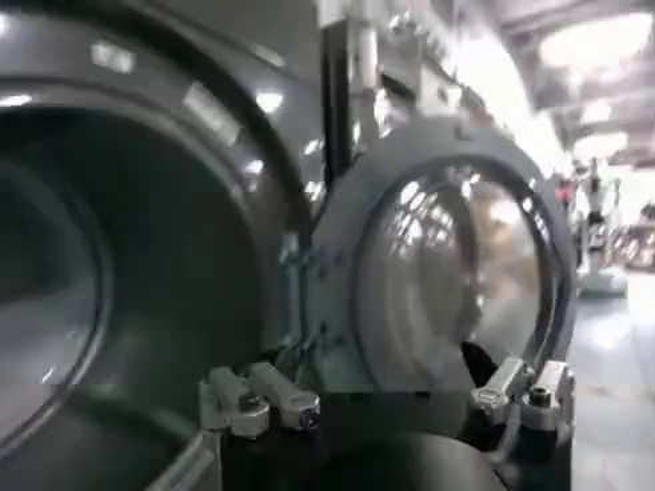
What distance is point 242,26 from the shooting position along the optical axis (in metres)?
0.532

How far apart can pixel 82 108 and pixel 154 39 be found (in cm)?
9.8

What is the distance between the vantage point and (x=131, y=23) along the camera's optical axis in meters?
0.403

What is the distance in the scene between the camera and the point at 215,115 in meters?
0.490

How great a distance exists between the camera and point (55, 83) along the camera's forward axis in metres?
0.361

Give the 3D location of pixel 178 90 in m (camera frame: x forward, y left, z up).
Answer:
(0.455, 0.148, 0.155)

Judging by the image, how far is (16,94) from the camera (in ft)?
1.115

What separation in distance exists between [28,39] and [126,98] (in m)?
0.078

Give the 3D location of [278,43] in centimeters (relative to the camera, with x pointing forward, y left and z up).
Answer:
(58.6, 6.3, 26.5)

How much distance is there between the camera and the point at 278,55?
58.3 centimetres

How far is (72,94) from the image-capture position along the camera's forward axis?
14.61 inches

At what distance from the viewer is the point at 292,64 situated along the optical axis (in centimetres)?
61.0

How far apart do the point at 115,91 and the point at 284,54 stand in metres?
0.265
